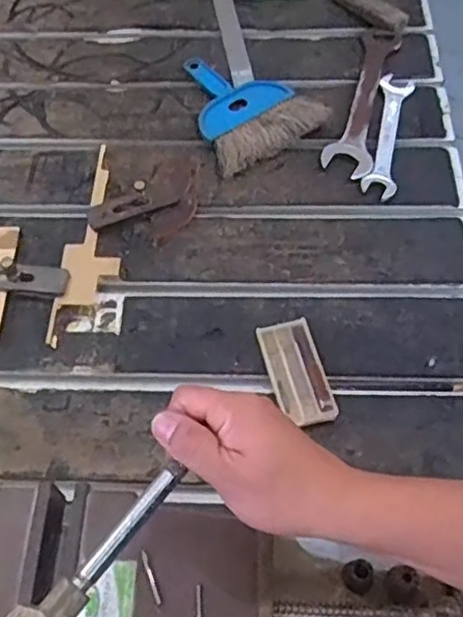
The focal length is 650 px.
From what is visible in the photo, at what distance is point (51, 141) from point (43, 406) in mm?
325

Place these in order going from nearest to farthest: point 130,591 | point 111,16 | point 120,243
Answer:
point 130,591
point 120,243
point 111,16

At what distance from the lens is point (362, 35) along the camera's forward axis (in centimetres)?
80.7

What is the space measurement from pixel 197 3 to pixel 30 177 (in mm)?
356

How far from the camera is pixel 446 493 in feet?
1.13

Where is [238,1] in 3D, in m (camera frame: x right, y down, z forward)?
(0.009, -0.419, 0.869)

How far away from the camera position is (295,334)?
60.5 centimetres

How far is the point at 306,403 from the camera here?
572 mm

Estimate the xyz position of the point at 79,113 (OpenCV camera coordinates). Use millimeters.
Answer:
(-182, -233, 762)

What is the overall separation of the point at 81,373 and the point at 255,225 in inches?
9.24

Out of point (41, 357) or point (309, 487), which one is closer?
point (309, 487)

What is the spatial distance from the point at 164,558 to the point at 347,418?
0.704 feet

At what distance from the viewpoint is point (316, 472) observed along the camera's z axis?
34.9 cm

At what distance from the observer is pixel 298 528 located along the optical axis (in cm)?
34.6

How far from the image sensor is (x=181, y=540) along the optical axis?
0.42 metres

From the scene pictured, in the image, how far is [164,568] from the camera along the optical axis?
16.28 inches

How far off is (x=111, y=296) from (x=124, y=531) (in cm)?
32.7

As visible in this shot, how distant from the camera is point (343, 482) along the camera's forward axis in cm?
34.9

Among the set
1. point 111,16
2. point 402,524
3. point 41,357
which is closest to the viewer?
point 402,524

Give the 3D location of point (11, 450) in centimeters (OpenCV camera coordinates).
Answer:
(-19.0, 12.2, 56.2)

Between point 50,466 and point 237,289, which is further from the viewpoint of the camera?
point 237,289

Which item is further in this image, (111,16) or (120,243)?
(111,16)

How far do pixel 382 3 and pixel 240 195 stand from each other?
34.6 cm
